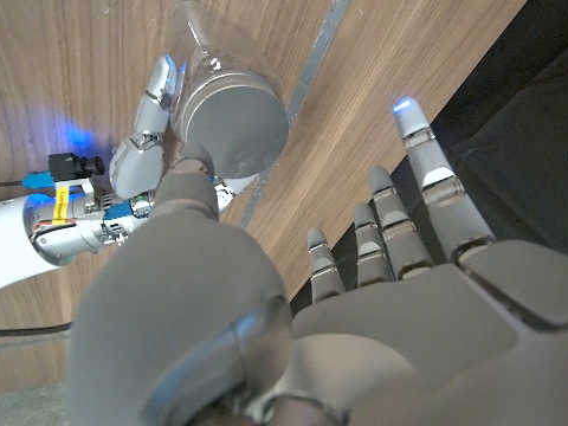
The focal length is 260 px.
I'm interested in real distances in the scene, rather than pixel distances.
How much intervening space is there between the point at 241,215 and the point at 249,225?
26mm

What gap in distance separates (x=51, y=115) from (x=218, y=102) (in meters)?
0.199

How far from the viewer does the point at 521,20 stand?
33.7cm

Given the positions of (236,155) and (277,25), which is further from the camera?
(277,25)

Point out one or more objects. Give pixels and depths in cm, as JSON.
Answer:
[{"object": "lid", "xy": [232, 118], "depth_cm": 20.3}]

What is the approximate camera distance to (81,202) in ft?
0.911

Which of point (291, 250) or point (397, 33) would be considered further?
point (291, 250)

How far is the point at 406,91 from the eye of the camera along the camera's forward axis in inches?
14.35

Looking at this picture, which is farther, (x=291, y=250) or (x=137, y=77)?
(x=291, y=250)

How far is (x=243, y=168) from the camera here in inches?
9.01

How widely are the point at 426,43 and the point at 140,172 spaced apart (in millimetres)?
360

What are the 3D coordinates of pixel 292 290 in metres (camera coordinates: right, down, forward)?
(0.026, 0.182, 0.659)

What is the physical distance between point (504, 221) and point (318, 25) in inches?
12.48

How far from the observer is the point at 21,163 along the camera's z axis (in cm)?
31.1

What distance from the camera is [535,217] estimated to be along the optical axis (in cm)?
27.9

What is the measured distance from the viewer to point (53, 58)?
0.856 ft

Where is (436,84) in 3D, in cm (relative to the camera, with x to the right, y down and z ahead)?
(22.5, -17.4, 36.8)

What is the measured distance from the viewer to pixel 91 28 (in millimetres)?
252
